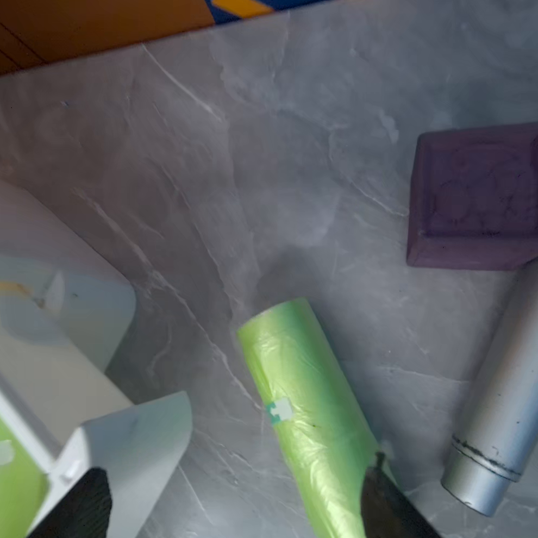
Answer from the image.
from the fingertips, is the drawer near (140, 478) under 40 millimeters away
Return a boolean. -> False
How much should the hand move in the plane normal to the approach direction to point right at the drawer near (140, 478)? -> 41 millimeters left, 52 millimeters down
